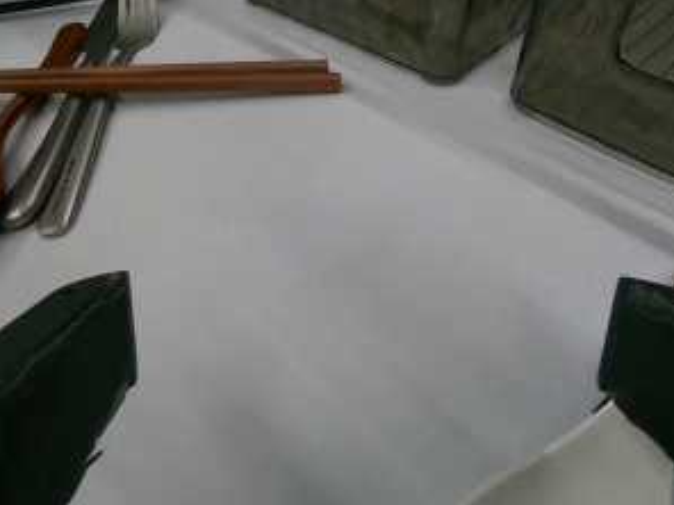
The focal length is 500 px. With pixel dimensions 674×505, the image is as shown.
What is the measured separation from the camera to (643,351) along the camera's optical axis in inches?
2.88

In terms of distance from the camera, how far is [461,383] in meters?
0.134

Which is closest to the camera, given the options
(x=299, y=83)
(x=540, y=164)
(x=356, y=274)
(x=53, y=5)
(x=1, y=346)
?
(x=1, y=346)

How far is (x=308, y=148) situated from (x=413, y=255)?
0.218ft

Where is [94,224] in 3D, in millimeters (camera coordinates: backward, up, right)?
(-180, 11, -90)

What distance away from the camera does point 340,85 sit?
0.223 m

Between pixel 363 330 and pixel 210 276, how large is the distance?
0.054 m

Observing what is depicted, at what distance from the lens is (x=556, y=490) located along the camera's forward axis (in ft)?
0.358

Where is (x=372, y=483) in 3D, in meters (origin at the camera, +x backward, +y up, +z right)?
(-0.120, -0.056, 0.008)

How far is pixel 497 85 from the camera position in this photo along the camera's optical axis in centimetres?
21.5

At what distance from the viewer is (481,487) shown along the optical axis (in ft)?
0.380

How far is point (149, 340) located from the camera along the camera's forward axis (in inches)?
5.83

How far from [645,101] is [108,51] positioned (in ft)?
0.808

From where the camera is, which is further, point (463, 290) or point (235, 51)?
point (235, 51)

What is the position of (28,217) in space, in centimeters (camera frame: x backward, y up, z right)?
(-17.8, 1.3, -11.5)

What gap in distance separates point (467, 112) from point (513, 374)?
0.114 metres

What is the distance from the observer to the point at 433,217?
6.76 inches

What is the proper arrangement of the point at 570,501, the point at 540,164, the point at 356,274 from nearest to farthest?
the point at 570,501 < the point at 356,274 < the point at 540,164

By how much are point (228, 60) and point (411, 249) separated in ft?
0.483

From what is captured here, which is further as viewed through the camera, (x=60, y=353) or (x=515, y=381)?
(x=515, y=381)

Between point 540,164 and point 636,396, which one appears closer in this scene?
point 636,396

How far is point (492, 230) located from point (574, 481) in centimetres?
8.0

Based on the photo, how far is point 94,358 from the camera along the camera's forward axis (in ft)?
0.235
